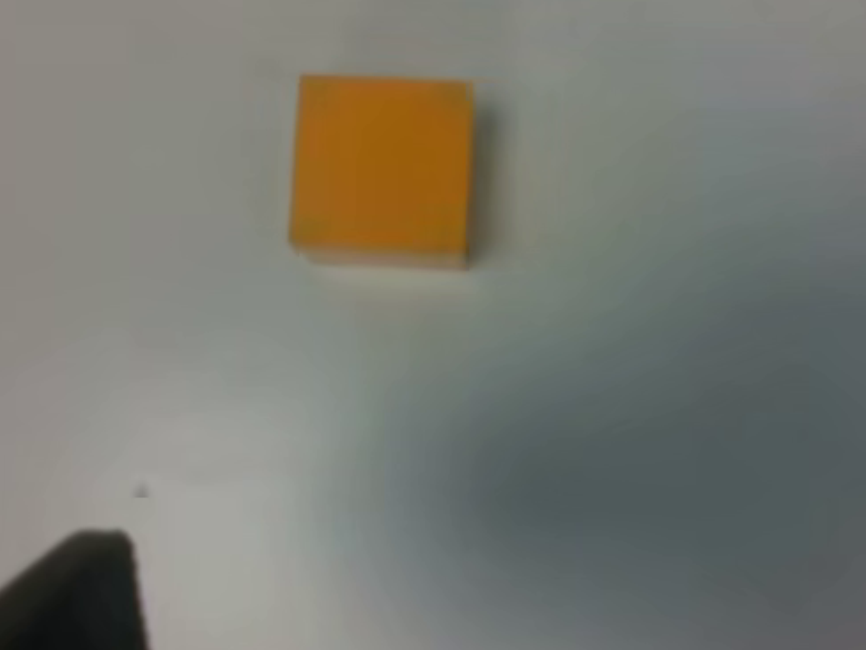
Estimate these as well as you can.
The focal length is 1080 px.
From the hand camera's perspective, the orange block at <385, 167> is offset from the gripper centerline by 0.5 cm up.
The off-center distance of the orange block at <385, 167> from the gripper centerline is 1.9 cm to the left.
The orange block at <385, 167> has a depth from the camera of 25.3 cm.
